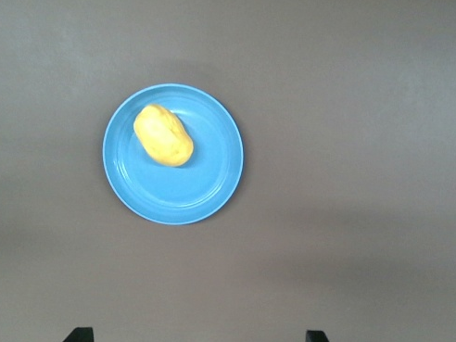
1. Counting everything to the gripper's right as seen by the camera, is the yellow potato one of the things counted?
no
2. Hit the yellow potato sideways toward the farthest side edge of the frame. Which way is that, left or right?
right
